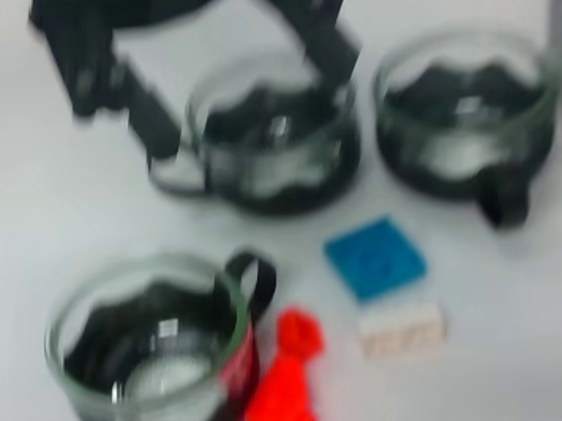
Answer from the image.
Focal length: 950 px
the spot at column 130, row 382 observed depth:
37.3 cm
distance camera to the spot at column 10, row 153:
49.7 cm
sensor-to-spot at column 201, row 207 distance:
44.4 cm
